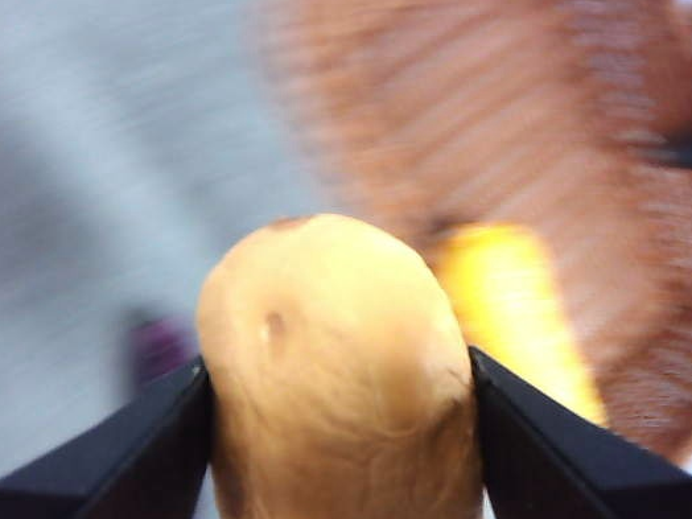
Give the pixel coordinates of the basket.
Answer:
[542, 128]

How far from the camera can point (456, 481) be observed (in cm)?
10.5

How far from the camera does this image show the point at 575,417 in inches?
3.82

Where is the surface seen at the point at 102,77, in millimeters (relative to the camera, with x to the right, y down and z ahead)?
(-171, -128, 419)

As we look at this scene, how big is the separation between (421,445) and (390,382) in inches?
0.49

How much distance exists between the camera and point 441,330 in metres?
0.106

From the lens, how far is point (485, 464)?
0.116 meters

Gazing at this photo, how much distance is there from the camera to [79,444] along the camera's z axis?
9.0 cm

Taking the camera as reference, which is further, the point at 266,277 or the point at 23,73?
the point at 23,73

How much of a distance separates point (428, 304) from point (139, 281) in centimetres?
31.3

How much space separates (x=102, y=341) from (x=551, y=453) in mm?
325

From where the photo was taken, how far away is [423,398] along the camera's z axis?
9.9 cm

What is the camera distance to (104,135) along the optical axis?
1.327 ft

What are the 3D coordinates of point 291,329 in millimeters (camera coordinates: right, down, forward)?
(-9, 12, 100)

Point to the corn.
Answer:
(518, 305)

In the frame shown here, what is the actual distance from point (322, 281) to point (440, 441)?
0.033 m

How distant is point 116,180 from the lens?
0.398 meters

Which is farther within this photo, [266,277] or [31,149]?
[31,149]

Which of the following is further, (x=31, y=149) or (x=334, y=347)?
(x=31, y=149)
